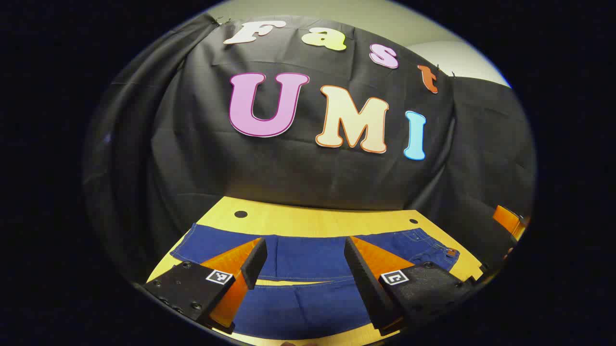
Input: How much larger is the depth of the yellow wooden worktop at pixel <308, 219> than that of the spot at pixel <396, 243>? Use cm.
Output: 19.7 cm
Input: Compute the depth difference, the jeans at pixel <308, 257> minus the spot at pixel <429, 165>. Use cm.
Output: -29.4 cm
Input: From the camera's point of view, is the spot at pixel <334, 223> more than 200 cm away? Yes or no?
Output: no
